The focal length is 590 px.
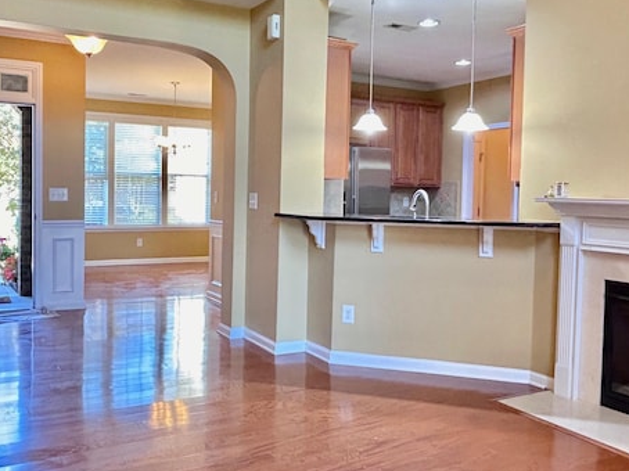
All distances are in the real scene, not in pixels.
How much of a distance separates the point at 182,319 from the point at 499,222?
322cm

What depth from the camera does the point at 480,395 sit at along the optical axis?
3606 mm

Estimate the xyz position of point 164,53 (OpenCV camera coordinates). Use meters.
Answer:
(-1.61, -1.96, 6.18)

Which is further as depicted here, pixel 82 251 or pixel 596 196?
pixel 82 251

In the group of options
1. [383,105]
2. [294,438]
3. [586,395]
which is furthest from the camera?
[383,105]

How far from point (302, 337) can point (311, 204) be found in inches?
40.3

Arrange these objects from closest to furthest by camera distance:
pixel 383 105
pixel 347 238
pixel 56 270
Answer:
1. pixel 347 238
2. pixel 56 270
3. pixel 383 105

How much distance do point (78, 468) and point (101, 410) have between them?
703 millimetres

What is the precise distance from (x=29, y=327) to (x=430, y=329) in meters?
3.44

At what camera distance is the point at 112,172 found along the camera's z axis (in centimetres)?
942

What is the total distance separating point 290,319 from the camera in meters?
4.49

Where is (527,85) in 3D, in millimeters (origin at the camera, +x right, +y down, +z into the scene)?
(1412, -1002, 3922)

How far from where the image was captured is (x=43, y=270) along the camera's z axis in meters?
5.84

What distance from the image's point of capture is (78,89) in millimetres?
5796

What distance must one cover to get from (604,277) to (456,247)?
898mm

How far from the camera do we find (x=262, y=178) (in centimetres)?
461

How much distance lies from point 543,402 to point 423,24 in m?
3.14

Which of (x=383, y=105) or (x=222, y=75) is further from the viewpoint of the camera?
(x=383, y=105)

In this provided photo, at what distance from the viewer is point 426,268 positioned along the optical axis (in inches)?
157

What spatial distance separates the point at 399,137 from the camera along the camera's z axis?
291 inches

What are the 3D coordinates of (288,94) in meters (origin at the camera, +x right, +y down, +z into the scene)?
(-0.19, -1.04, 4.31)

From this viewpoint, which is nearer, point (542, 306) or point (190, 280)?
point (542, 306)

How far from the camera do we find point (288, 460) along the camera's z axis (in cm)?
266
